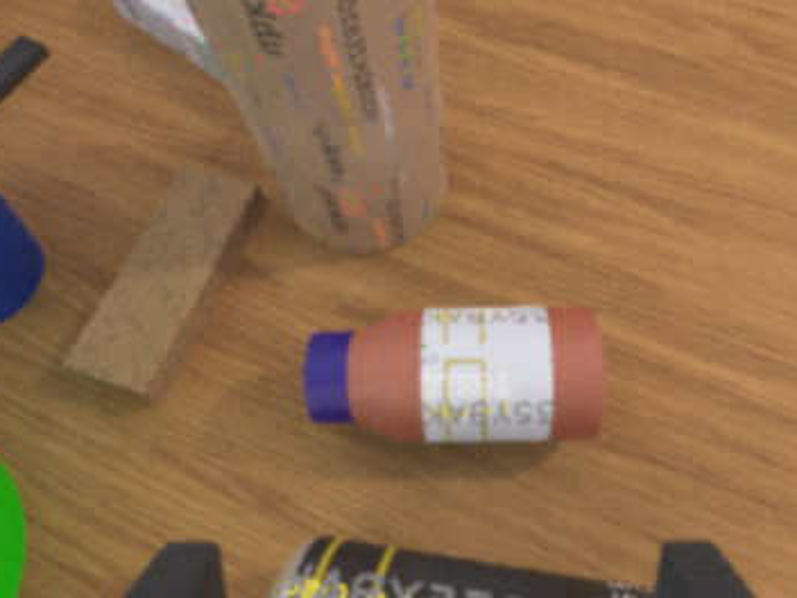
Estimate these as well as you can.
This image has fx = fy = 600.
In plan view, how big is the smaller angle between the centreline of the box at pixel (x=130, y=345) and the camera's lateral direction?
69°

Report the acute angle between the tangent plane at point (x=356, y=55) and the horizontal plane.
90°

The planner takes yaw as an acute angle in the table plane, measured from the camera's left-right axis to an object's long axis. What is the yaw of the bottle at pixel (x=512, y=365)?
2°

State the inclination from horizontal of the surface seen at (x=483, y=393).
34°

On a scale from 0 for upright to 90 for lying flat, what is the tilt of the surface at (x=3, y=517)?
4°

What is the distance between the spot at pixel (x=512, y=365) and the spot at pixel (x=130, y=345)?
13.6cm

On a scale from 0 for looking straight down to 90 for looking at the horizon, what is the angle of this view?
27°

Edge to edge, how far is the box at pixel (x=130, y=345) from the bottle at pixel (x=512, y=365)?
5.2cm

